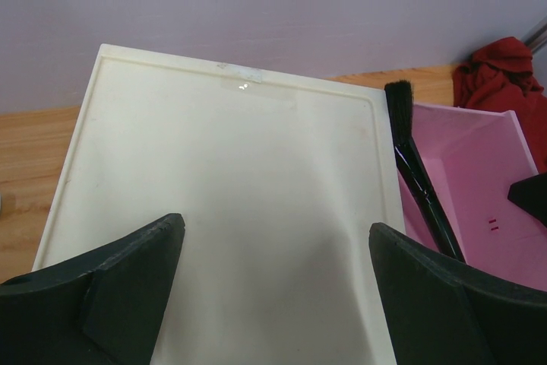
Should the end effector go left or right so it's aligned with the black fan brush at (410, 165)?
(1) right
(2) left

1

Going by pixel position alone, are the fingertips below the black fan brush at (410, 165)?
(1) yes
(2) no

1

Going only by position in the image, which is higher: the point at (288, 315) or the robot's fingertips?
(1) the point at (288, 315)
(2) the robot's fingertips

2

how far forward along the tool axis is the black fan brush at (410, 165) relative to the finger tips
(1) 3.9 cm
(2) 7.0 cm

2

